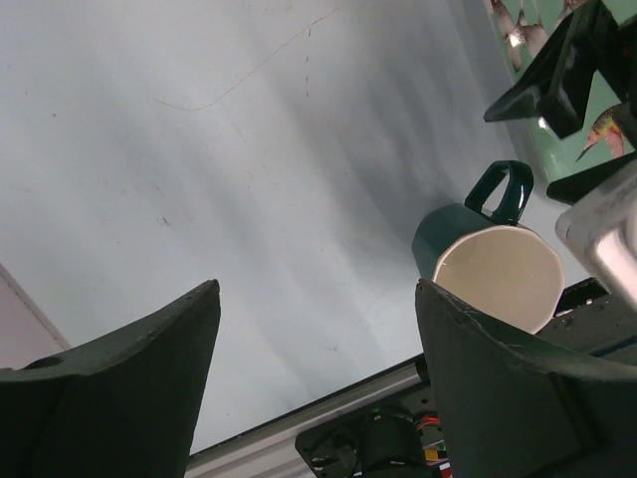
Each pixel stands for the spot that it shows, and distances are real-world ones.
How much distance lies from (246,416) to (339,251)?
0.22 meters

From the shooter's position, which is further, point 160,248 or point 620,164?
point 160,248

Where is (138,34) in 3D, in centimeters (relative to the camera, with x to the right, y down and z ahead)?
(-14.8, -16.7, 31.0)

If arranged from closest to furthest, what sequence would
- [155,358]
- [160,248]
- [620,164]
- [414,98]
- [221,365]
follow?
[155,358], [620,164], [414,98], [160,248], [221,365]

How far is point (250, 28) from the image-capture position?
12.03 inches

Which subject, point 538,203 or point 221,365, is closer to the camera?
point 538,203

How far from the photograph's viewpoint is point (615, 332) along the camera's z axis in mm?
371

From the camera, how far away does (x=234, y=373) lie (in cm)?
41.0

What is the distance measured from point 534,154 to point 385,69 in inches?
5.63

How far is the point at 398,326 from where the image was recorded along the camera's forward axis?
15.09 inches

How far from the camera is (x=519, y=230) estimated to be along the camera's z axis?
9.55 inches

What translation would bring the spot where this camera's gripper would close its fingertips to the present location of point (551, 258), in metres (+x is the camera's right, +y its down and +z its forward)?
(0.148, -0.007, 0.096)

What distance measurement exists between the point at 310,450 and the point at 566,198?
0.36 m

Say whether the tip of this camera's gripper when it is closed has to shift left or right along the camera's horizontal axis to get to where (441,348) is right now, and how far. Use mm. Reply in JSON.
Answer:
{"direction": "right", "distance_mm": 38}

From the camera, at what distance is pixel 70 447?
6.3cm

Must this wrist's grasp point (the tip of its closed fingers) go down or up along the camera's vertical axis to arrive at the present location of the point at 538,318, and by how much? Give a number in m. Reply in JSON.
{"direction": "down", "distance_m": 0.033}

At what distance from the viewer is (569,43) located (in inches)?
7.47

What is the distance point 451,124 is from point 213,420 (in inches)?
15.33

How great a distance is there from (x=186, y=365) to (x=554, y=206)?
339 millimetres

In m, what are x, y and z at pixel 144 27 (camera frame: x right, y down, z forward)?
(-0.142, -0.172, 0.309)

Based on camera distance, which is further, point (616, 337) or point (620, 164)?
point (616, 337)

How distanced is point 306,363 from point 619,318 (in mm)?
307

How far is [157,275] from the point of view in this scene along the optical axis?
37.7cm

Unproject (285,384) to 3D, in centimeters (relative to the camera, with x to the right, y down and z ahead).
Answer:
(-3.9, 15.1, 41.1)

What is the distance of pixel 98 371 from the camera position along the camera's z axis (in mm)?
69

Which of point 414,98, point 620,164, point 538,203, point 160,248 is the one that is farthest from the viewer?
point 160,248

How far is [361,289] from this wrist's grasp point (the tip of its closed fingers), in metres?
0.23
